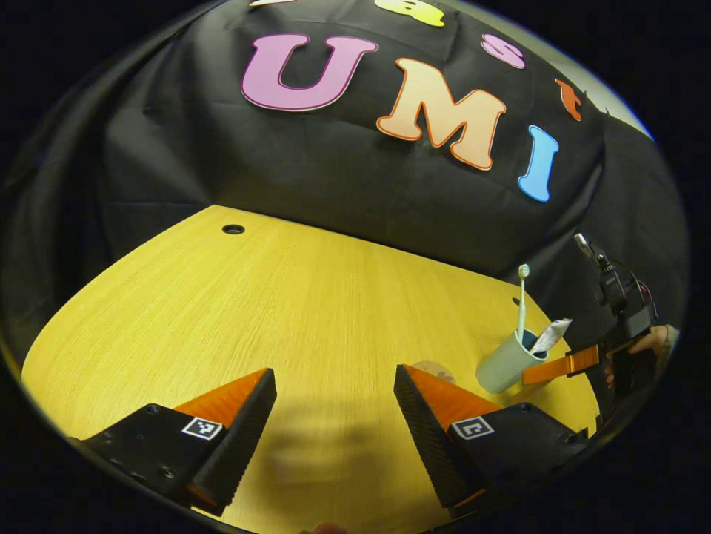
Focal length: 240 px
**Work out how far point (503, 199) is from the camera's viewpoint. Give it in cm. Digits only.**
61.3

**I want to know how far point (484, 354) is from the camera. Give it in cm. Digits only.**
35.8

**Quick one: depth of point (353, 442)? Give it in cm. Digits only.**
17.1

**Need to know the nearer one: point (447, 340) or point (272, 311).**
point (272, 311)

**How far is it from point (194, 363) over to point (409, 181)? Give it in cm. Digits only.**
62.3

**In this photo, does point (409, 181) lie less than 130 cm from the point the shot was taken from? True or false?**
True.

